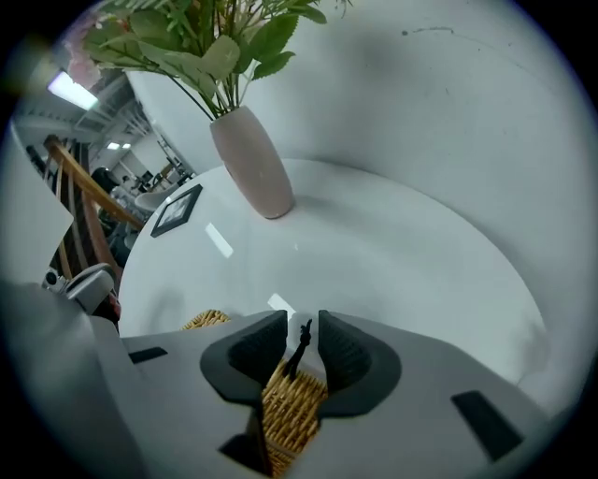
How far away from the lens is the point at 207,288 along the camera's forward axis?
6.83 inches

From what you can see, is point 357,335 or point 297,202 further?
point 297,202

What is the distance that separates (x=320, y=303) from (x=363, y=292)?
0.045 metres

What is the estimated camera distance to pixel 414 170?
0.465 ft

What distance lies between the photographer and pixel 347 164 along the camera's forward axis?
0.209 meters

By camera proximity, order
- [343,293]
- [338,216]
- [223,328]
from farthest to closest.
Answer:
[338,216]
[343,293]
[223,328]

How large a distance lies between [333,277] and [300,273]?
36 mm

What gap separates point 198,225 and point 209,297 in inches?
6.21

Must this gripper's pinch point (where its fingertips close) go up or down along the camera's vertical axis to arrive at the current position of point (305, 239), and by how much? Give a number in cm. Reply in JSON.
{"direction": "up", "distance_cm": 5.5}

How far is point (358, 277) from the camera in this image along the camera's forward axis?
139 mm

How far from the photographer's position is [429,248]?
0.130 meters

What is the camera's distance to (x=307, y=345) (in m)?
0.116

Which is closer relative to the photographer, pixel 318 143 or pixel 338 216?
pixel 338 216

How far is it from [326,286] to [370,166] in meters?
0.182

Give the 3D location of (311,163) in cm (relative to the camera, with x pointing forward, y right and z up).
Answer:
(25.5, 2.2, 15.1)

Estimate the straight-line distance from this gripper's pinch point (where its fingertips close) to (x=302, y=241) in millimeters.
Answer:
87

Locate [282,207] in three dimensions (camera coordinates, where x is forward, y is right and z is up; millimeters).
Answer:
(180, -23, 43)

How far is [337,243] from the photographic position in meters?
0.163

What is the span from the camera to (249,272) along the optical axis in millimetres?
172

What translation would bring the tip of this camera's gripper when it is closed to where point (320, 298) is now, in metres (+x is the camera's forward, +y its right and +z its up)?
(0.032, 0.027, -0.007)

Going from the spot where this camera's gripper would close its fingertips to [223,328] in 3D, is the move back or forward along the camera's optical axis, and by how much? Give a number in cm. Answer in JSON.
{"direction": "back", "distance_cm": 4.1}

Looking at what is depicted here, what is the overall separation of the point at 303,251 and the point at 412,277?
126mm

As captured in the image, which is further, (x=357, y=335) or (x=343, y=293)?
(x=343, y=293)

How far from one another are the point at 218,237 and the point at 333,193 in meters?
0.199

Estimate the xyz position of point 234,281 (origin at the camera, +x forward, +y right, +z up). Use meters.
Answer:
(0.170, -0.085, -0.053)

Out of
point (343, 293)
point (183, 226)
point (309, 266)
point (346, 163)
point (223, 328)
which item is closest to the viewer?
point (223, 328)

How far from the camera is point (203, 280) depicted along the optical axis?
0.182 metres
